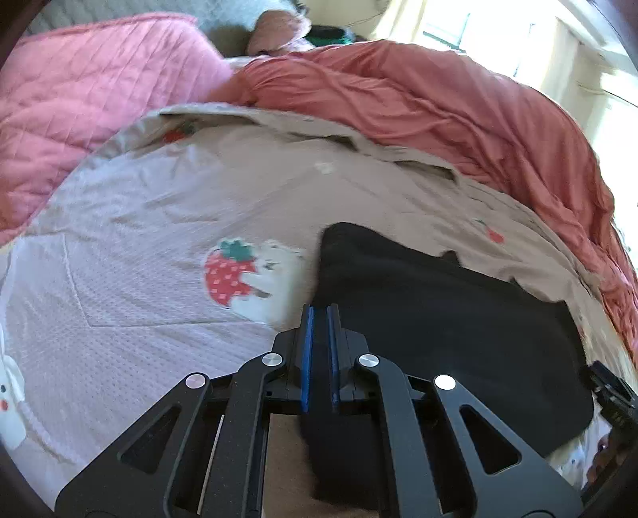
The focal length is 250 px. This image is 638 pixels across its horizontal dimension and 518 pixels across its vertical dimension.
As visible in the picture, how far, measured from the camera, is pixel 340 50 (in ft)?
1.668

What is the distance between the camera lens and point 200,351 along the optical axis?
0.475 feet

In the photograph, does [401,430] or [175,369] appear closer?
[401,430]

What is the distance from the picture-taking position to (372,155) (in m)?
0.440

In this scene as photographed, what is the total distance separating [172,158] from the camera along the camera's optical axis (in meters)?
0.286

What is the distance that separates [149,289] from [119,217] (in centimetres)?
10.9

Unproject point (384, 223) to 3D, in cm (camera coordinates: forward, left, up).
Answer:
(29.7, -8.3, 3.8)

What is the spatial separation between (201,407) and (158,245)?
0.620 feet

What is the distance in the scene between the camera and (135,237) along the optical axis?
19.1cm

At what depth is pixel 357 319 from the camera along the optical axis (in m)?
0.154

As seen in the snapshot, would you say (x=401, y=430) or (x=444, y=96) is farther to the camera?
(x=444, y=96)

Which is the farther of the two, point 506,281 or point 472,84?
point 472,84

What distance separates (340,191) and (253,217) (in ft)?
0.426

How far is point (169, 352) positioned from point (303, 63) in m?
0.611

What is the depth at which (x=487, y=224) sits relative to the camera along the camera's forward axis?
1.240 ft

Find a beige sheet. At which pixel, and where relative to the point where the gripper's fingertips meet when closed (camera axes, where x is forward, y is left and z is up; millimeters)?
[247, 187], offset (151, 85, 115)

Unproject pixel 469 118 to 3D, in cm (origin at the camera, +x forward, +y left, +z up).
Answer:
(42.5, -35.0, 31.5)

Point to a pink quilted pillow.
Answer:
(92, 100)

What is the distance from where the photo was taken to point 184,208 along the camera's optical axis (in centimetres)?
23.4
